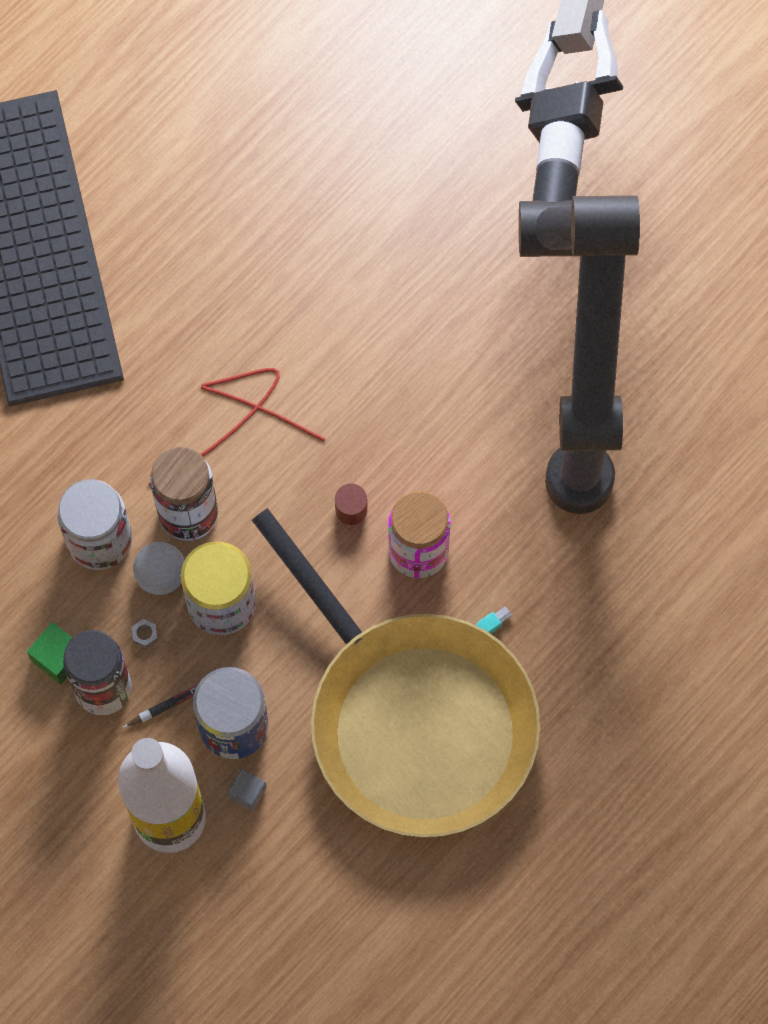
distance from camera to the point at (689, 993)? About 3.01 m from the camera.
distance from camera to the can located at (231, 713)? About 2.99 m from the camera.
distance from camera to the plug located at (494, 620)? About 3.12 m from the camera.
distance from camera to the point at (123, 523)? About 3.07 m from the camera.
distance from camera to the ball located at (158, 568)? About 3.09 m from the camera.
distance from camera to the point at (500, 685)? About 3.10 m from the camera.
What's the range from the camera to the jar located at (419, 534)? Its depth is about 3.04 m.
